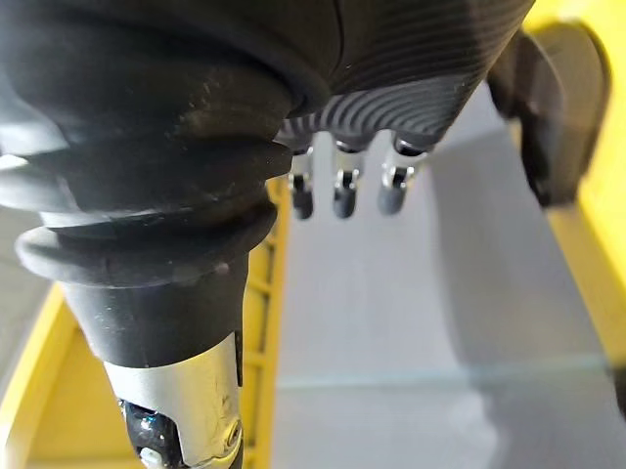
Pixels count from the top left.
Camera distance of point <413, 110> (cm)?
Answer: 9.0 centimetres
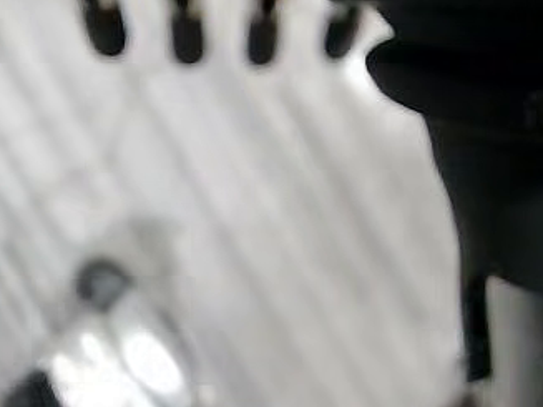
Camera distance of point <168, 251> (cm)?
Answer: 60.0 centimetres
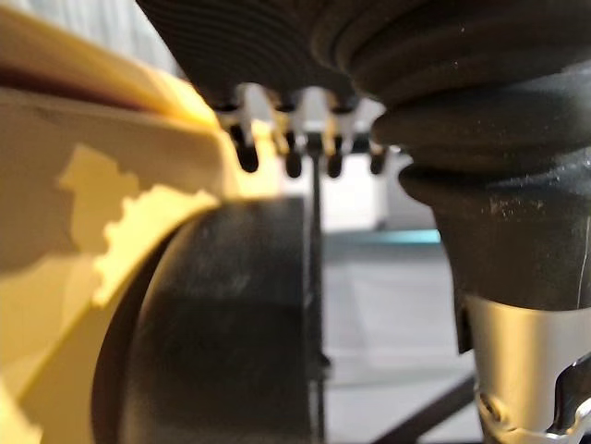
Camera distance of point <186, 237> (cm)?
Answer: 15.8 centimetres
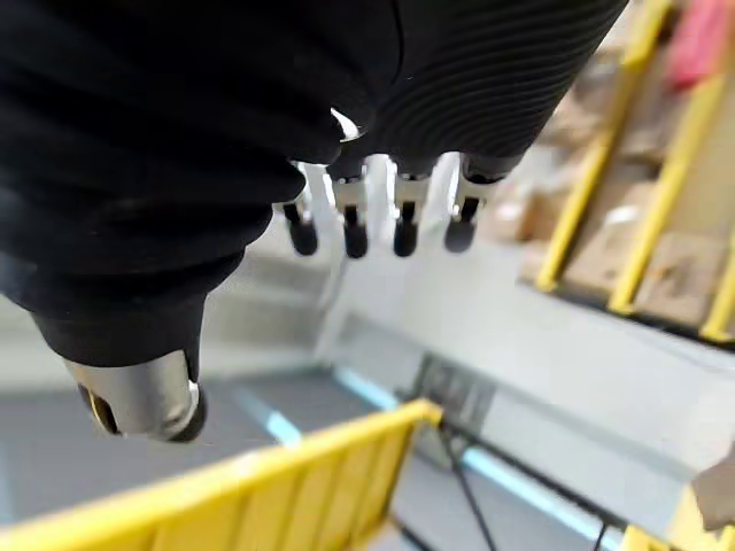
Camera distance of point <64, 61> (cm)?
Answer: 3.7 centimetres
